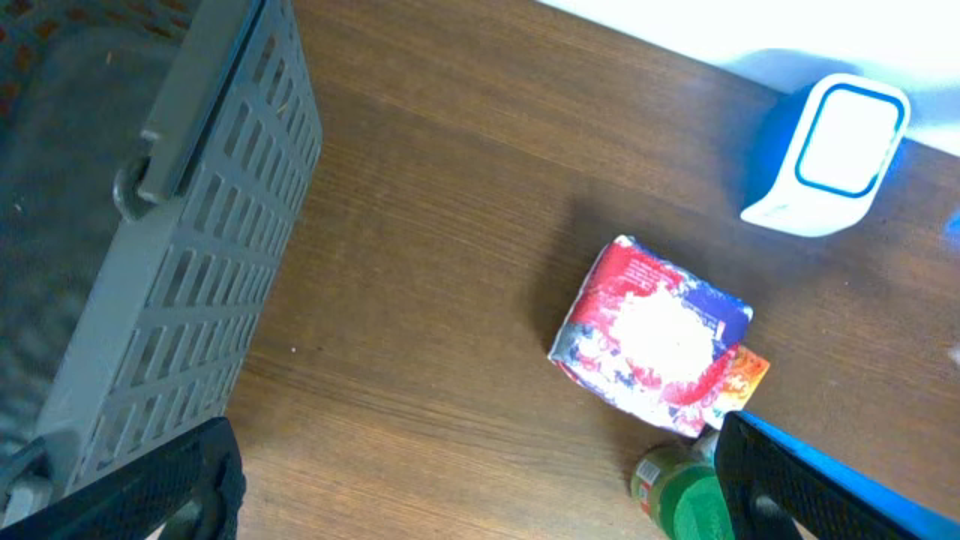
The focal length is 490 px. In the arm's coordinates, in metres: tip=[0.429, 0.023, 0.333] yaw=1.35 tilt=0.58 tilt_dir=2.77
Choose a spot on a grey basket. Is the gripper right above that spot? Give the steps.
Grey basket: at (161, 119)
Where the gripper would land: (441, 352)
Offset right in the image: about -0.106 m
Offset up in the image: about 0.092 m
Image right, in the arm's axes = (cos(yaw), sin(yaw)) = (cos(1.35), sin(1.35)) = (0.219, 0.976)
Image up, in the arm's axes = (-sin(yaw), cos(yaw)) = (-0.976, 0.219)
Move = offset right * image right + offset up * image up = -0.106 * (0.219, 0.976) + 0.092 * (-0.976, 0.219) = (-0.113, -0.083) m
Goal = tip + move = (0.429, 0.023) + (-0.113, -0.083) = (0.316, -0.060) m
Distance to move = sqrt((-0.113)^2 + (-0.083)^2) = 0.140 m
Lined up (within 0.02 m)? 0.140 >= 0.02, so no
